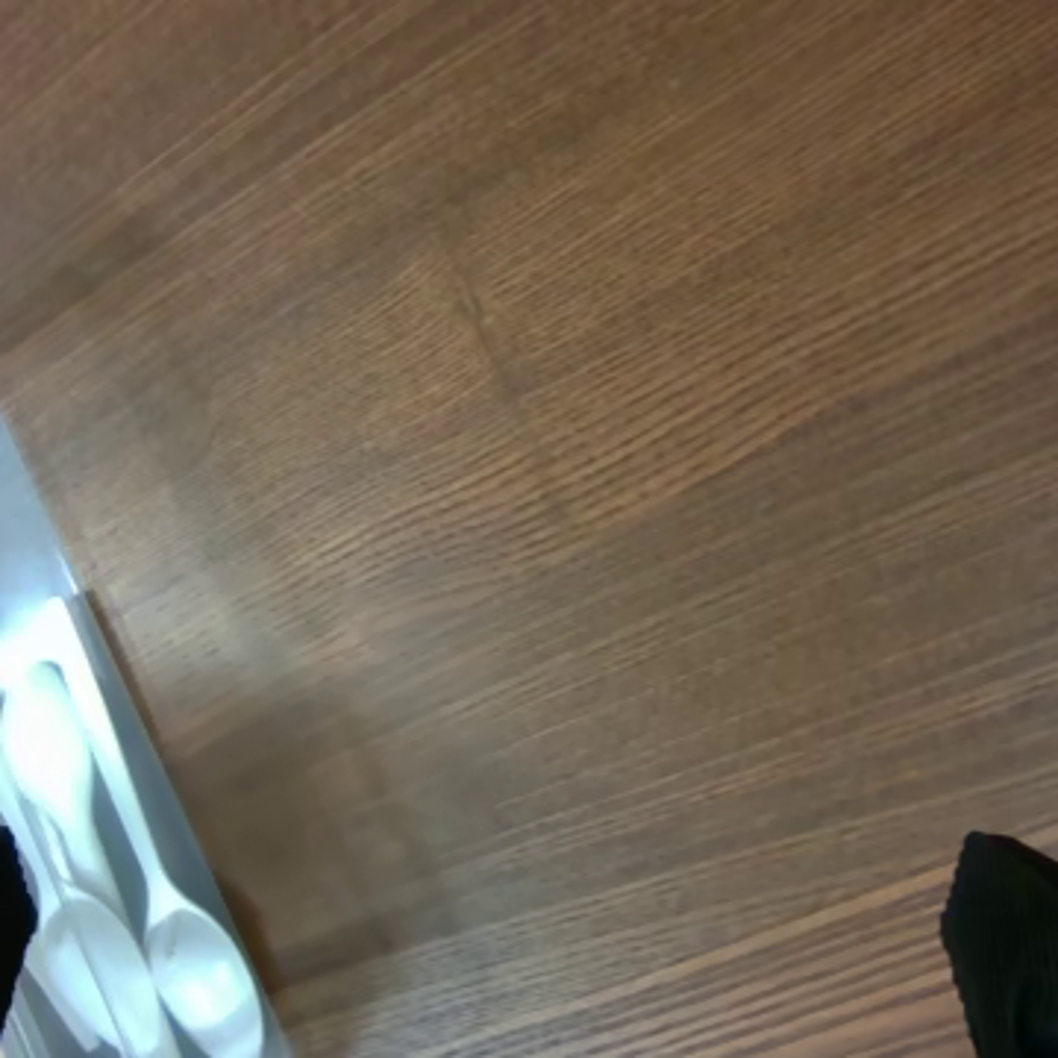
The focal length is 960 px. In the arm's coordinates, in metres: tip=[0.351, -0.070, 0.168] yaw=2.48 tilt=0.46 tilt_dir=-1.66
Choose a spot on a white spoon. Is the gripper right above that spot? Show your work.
White spoon: pixel (204, 980)
Spot straight below the gripper: (656, 621)
Error right in the image: about -0.146 m
Error up in the image: about -0.125 m
Image right, in the arm's axes = (cos(yaw), sin(yaw)) = (cos(2.48), sin(2.48)) = (-0.789, 0.614)
Image up, in the arm's axes = (-sin(yaw), cos(yaw)) = (-0.614, -0.789)
Move = error right * image right + error up * image up = -0.146 * (-0.789, 0.614) + (-0.125) * (-0.614, -0.789) = (0.192, 0.009) m
Target = tip + move = (0.351, -0.070) + (0.192, 0.009) = (0.543, -0.061) m
Length of the move = sqrt(0.192^2 + 0.009^2) = 0.192 m
Lined up (within 0.02 m)? 0.192 >= 0.02, so no
